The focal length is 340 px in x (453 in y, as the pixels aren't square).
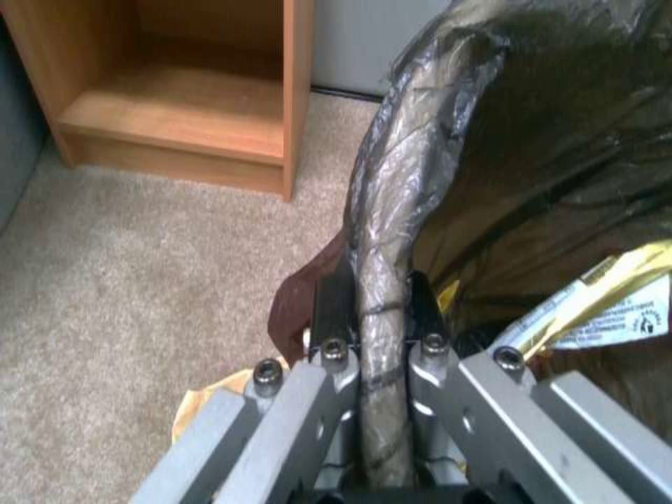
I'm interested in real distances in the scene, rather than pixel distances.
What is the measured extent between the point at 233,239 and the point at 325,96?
1.337 feet

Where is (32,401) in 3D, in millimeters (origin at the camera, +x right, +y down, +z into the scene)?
(-330, 118, 371)

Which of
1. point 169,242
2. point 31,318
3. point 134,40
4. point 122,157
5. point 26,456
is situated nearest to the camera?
point 26,456

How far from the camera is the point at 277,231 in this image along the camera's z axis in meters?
0.56

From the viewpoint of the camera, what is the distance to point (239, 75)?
685 millimetres

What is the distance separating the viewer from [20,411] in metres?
0.36

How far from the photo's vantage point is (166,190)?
57.5 cm

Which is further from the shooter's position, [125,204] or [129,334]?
[125,204]

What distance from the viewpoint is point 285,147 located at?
21.34 inches

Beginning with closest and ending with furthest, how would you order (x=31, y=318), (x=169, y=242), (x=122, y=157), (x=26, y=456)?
(x=26, y=456) < (x=31, y=318) < (x=169, y=242) < (x=122, y=157)

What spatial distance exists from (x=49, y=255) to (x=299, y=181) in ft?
1.26

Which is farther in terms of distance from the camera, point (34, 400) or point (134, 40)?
point (134, 40)

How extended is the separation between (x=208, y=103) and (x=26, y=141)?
0.905 feet

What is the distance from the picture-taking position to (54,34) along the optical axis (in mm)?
512

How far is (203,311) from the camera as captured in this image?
1.515 ft

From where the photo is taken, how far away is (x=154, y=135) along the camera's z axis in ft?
1.81

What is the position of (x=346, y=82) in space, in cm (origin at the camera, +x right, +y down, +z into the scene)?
(2.6, -31.0, 81.9)

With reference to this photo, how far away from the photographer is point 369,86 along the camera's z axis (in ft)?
2.69

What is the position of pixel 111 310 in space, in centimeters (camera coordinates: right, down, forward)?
(-29.0, 5.2, 44.2)

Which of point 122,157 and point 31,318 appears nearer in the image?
point 31,318

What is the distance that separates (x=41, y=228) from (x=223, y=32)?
0.45 meters

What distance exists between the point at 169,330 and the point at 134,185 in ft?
0.79

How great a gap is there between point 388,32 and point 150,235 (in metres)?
0.57
